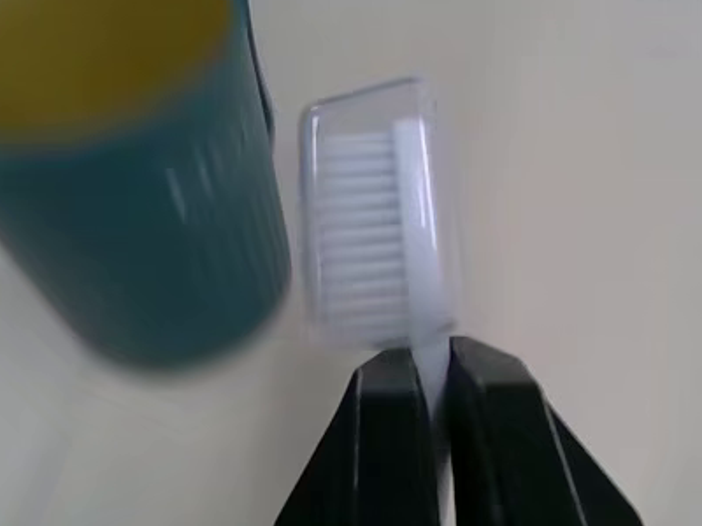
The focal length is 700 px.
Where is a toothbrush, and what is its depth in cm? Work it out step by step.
Pixel: (376, 223)
Edge pixels: (305, 263), (441, 248)
Size in the image = √((441 − 305)² + (263 − 248)²) = 137 px
Physical size ≈ 2.0 cm
Depth = focal length × physical size / size in the image = 700 × 2.0 / 137 = 10.2 cm
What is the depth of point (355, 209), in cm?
10.2
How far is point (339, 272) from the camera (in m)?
0.100
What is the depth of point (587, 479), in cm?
6.7
